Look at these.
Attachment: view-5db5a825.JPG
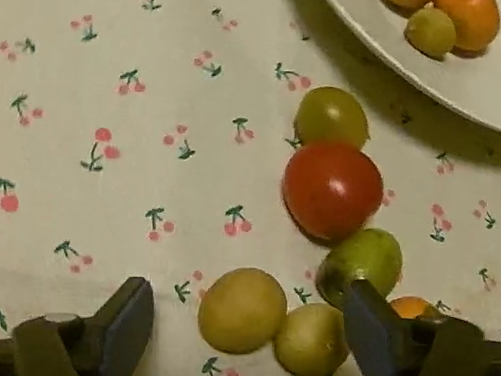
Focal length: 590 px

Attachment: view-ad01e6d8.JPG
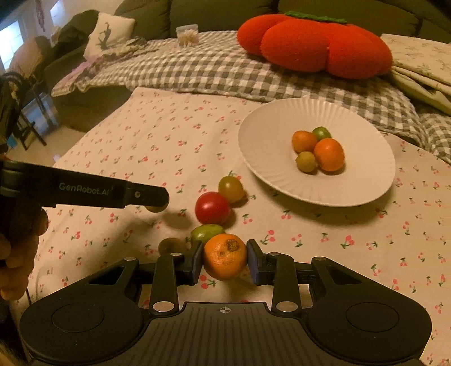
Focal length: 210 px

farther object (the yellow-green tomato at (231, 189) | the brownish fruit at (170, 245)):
the yellow-green tomato
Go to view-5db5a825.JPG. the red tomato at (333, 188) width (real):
4 centimeters
